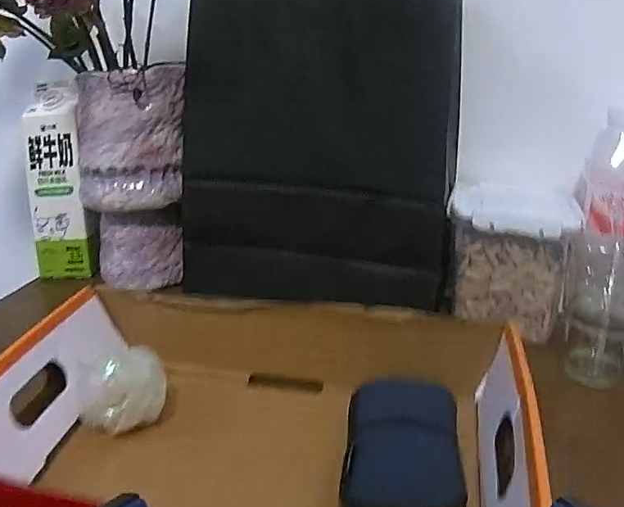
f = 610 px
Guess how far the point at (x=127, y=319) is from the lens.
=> 0.481 m
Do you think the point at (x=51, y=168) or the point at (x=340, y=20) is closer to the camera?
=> The point at (x=340, y=20)
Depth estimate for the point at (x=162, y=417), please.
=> 0.424 m
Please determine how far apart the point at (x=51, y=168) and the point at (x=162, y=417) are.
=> 0.376 m
